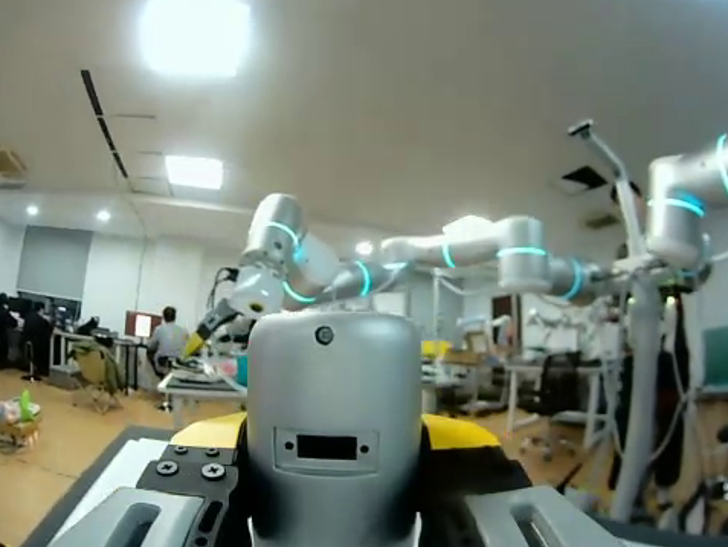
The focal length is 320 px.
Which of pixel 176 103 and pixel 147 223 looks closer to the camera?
pixel 176 103

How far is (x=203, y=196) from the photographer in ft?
11.45

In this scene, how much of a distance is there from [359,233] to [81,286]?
4506 millimetres

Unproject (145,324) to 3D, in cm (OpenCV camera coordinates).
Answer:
(-305.4, 71.6, 376.3)

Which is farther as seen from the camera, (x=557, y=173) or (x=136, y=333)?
(x=136, y=333)

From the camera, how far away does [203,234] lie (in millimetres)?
4476

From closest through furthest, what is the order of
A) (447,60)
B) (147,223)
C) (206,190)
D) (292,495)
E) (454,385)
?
1. (292,495)
2. (447,60)
3. (454,385)
4. (206,190)
5. (147,223)

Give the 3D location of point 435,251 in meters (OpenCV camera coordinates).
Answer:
(0.200, -0.061, 0.885)

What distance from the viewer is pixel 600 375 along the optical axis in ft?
7.31

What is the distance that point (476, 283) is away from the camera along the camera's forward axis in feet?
18.74

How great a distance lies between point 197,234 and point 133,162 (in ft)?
6.60

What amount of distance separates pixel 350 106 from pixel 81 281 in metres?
4.74

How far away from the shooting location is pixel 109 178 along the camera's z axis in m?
2.72

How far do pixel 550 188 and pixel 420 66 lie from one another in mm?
2199

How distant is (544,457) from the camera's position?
2.02 meters

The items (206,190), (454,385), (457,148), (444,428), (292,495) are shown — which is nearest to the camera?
(292,495)

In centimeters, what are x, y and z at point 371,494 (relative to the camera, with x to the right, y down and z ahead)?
(0.3, 5.6, 6.8)

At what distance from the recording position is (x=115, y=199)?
3.11 meters

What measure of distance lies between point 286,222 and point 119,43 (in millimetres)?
1963

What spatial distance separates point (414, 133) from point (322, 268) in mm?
2188

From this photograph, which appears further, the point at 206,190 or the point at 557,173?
the point at 206,190

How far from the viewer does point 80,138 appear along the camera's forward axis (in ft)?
6.31

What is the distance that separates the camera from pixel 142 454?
1.420ft
